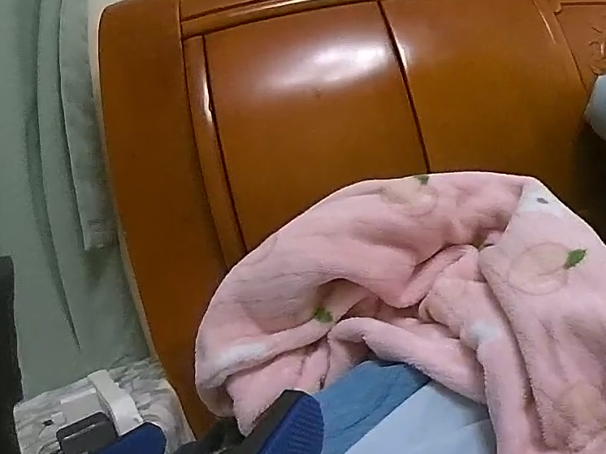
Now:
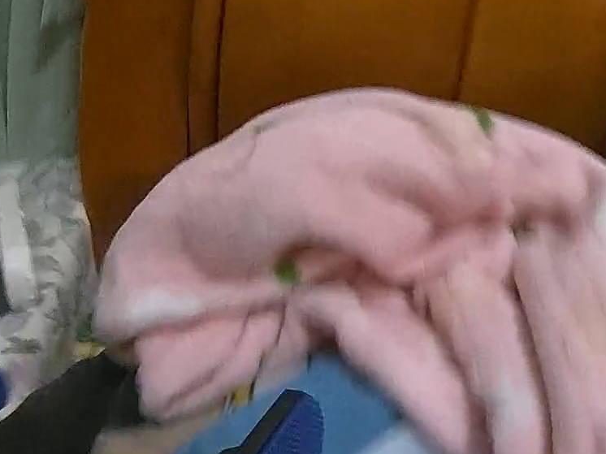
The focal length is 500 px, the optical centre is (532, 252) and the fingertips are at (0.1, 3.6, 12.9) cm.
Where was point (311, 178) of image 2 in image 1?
[315, 241]
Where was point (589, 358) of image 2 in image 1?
[527, 284]
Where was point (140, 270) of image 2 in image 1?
[219, 334]
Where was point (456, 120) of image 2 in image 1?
[403, 184]
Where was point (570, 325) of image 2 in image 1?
[512, 272]
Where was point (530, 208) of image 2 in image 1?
[479, 226]
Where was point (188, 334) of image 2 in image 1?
[262, 369]
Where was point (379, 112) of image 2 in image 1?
[349, 195]
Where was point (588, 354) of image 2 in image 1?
[526, 282]
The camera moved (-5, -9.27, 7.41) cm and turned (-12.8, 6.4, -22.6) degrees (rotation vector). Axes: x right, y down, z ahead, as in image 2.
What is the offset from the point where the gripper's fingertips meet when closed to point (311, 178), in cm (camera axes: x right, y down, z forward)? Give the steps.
Same point in image 1: (315, 241)
Lens distortion: noticeable, but triangulation still works here
Corrected for the turn = (315, 241) rotated by (12.8, -6.4, 22.6) degrees = (280, 21)
Shift in y = 21 - 178 = -157 px
Pixels from centre = 21 - 252 = -231 px
Depth = (focal length * move down - pixels from centre * move ahead) / shift = (500 * (-9.27) - (-231) * 7.41) / (-157) = (-4635 - (-1711.71)) / (-157) = -2923.29 / (-157) = 18.6 cm
Right of the camera: about -8.9 cm
Down from the camera: about -3.0 cm
Offset = (right, down, depth) - fingertips = (-8.9, -3.0, 18.6) - (0.1, 3.6, 12.9) = (-9.0, -6.6, 5.7) cm
Is that point where the fingertips would close? no
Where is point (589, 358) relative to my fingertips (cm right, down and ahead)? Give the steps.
Same point in image 1: (527, 284)
Lens distortion: small
Corrected for the turn = (527, 284) rotated by (12.8, -6.4, 22.6) degrees = (482, 159)
Shift in y = 159 - 358 = -199 px
Pixels from centre = 159 - 252 = -93 px
Depth = (focal length * move down - pixels from centre * move ahead) / shift = (500 * (-9.27) - (-93) * 7.41) / (-199) = (-4635 - (-689.13)) / (-199) = -3945.87 / (-199) = 19.8 cm
Right of the camera = (x - centre x) * depth / focal length = (589 - 532) * 19.8 / 500 = 2.3 cm
Down from the camera = (y - centre y) * depth / focal length = (358 - 252) * 19.8 / 500 = 4.2 cm
Offset = (right, down, depth) - fingertips = (2.3, 4.2, 19.8) - (0.1, 3.6, 12.9) = (2.2, 0.6, 6.9) cm
Is that point where the fingertips would close? no
